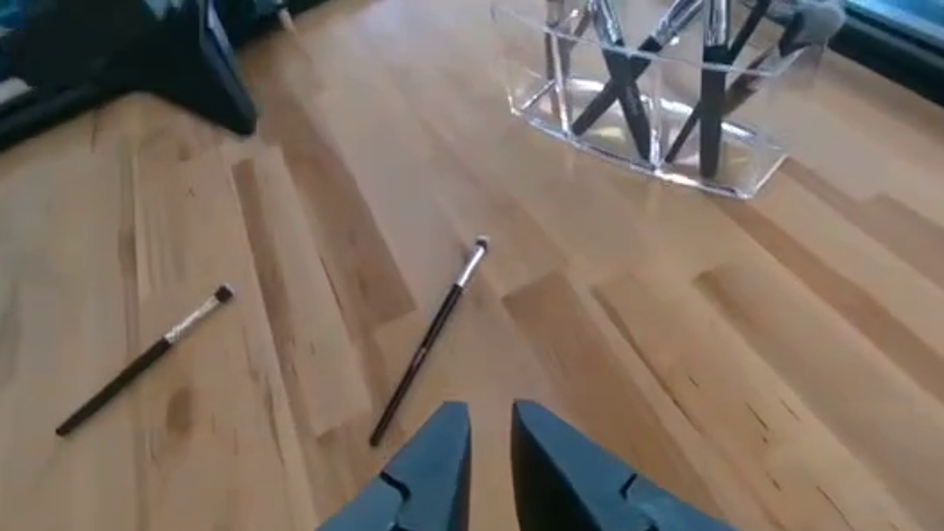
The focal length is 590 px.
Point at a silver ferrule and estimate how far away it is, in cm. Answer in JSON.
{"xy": [210, 304], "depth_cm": 38.3}
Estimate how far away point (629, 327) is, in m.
0.296
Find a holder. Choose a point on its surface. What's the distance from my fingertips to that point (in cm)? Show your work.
Where the fingertips would meet: at (496, 423), depth: about 10.9 cm
Holder: at (562, 65), depth: about 37.4 cm
Forward = object depth - fingertip depth = 37.4 - 10.9 = 26.5 cm
Right of the fingertips: about 6.8 cm
Down from the fingertips: about -18.5 cm
Total distance = sqrt(forward^2 + right^2 + down^2) = sqrt(26.5^2 + 6.8^2 + (-18.5)^2) = 33.0 cm
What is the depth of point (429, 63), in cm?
48.8
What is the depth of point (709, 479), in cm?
24.4
